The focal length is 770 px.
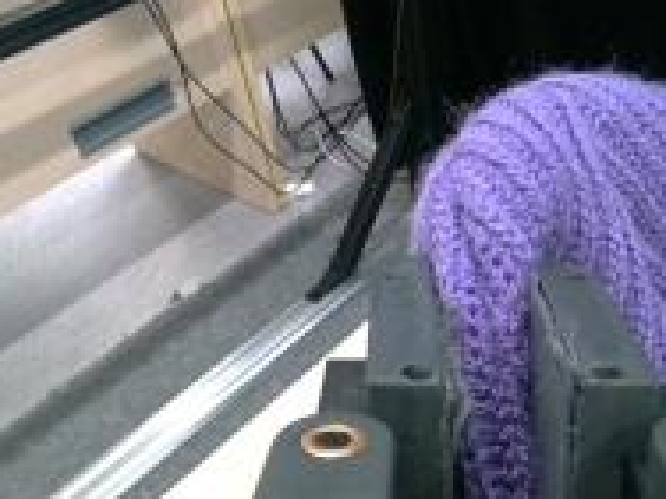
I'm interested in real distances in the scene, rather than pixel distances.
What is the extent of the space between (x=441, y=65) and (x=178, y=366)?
0.736 metres

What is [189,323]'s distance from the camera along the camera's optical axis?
1.535 meters

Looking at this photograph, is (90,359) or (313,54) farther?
(313,54)

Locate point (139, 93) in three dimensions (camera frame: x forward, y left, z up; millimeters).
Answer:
(1468, 352, 287)

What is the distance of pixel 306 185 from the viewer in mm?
1849

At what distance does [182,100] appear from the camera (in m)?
1.542

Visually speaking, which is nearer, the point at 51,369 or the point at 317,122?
the point at 51,369

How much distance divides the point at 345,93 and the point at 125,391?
111.4cm

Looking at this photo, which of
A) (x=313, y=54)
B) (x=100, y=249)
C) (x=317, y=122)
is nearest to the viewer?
(x=100, y=249)

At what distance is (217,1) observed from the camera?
4.978 feet

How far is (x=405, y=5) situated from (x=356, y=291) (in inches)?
21.61

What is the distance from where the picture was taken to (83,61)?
1370mm

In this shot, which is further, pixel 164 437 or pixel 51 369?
pixel 51 369

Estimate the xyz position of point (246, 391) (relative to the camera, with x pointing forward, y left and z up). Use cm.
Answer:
(137.3, 15.0, -25.1)

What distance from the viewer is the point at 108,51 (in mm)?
1394

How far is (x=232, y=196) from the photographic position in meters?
1.864

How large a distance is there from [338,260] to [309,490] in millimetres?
1449

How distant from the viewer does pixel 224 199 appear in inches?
73.15

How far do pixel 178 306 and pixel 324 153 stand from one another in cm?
58.5

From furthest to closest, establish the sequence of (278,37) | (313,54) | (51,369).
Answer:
1. (313,54)
2. (278,37)
3. (51,369)

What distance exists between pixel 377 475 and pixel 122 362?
148.1cm

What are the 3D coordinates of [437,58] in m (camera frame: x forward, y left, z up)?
(1.395, -0.192, 0.346)

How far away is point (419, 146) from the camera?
1.507 meters
